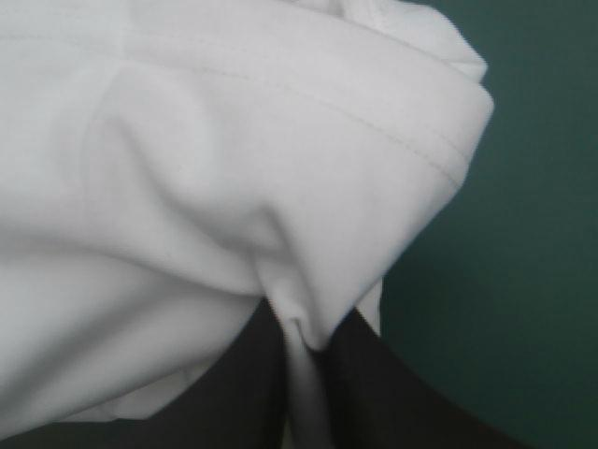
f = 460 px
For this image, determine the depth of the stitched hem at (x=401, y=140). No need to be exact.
Approx. 4in
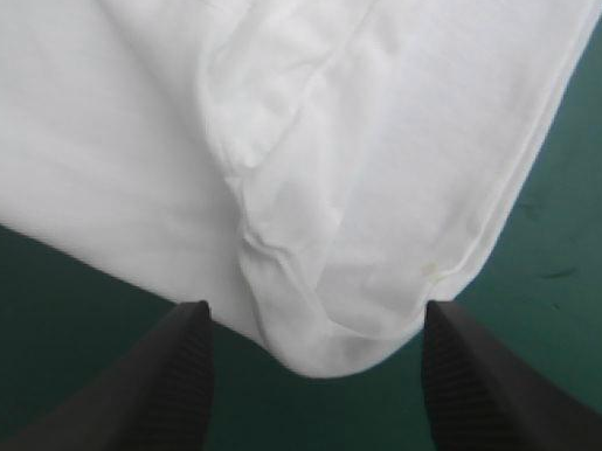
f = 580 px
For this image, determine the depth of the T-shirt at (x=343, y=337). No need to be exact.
Approx. 6in
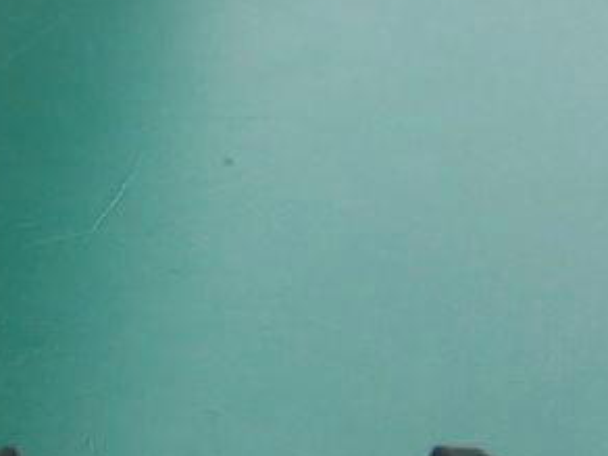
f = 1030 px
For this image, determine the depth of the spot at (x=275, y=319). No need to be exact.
Approx. 12in
